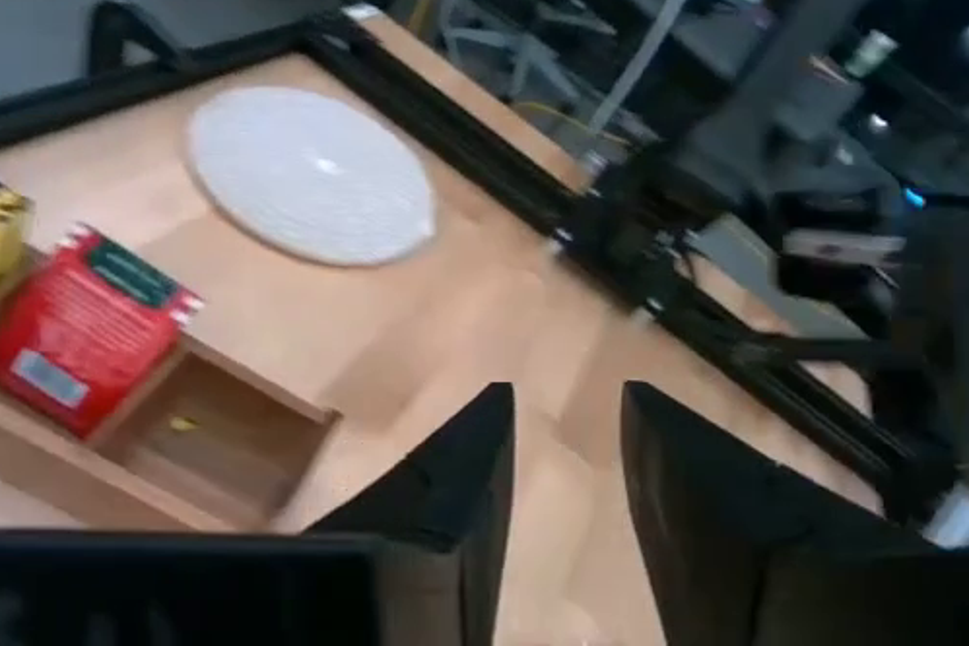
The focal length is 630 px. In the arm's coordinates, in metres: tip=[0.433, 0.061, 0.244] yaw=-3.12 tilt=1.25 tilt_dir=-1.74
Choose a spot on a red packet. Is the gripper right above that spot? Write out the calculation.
Red packet: pixel (80, 326)
Spot straight below the gripper: below the image
Offset right in the image ~ -0.115 m
Offset up in the image ~ 0.133 m
Image right, in the arm's axes = (cos(yaw), sin(yaw)) = (cos(-3.12), sin(-3.12)) = (-1.000, -0.022)
Image up, in the arm's axes = (-sin(yaw), cos(yaw)) = (0.022, -1.000)
Move = offset right * image right + offset up * image up = -0.115 * (-1.000, -0.022) + 0.133 * (0.022, -1.000) = (0.118, -0.130) m
Target = tip + move = (0.433, 0.061) + (0.118, -0.130) = (0.551, -0.069) m
Length of the move = sqrt(0.118**2 + (-0.130)**2) = 0.176 m
Lined up (within 0.02 m)? 0.176 >= 0.02, so no
